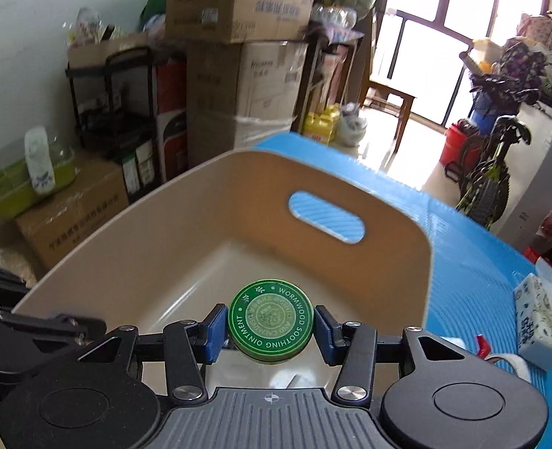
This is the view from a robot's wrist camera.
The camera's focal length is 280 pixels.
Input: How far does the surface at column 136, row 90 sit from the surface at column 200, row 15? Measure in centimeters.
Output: 40.5
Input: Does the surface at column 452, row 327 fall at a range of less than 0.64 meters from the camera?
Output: Yes.
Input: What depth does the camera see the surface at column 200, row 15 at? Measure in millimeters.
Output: 594
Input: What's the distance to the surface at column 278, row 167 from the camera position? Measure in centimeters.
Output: 26.3
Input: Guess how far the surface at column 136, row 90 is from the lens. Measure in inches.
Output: 33.5
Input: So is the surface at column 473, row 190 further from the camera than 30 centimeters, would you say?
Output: Yes.
